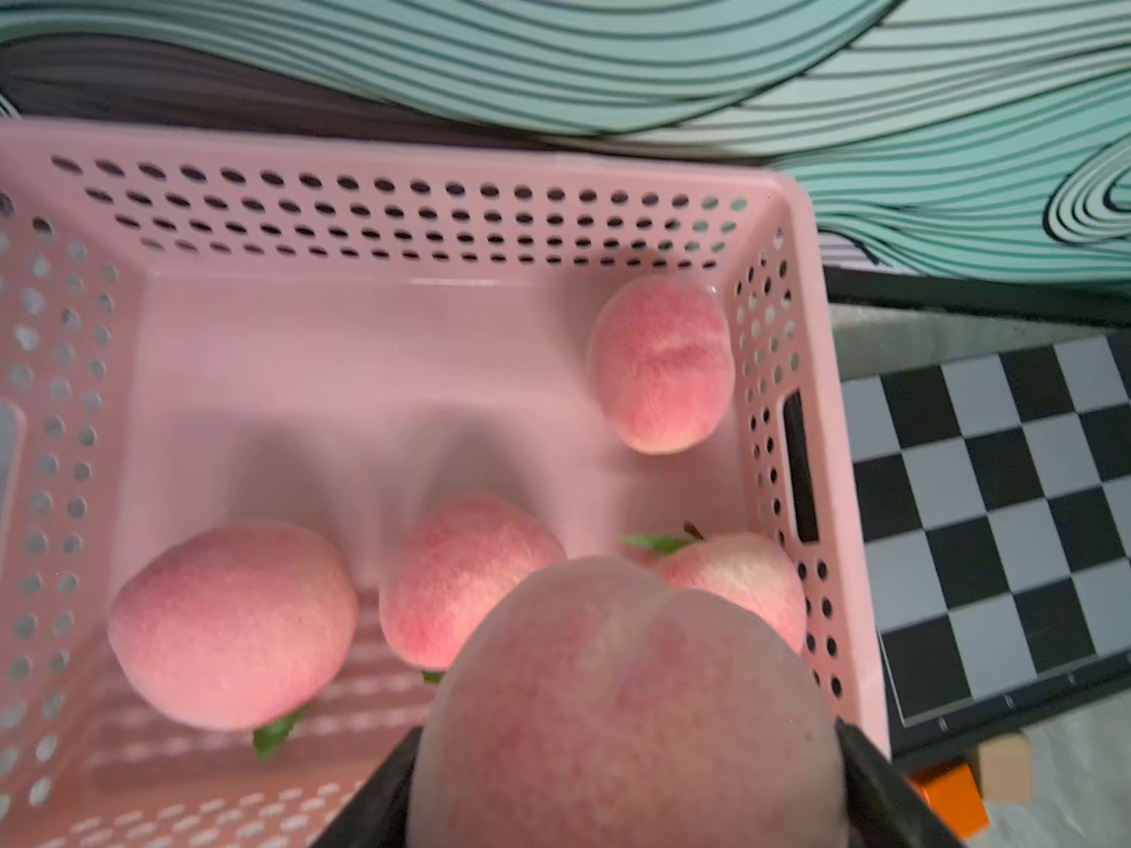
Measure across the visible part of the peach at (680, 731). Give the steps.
Real size ~ 6.0 cm
Edges: (424, 731), (834, 731)
Size in the image = 834 - 424 = 410 px
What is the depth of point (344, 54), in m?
0.221
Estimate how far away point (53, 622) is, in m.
0.206
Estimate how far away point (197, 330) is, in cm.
25.7
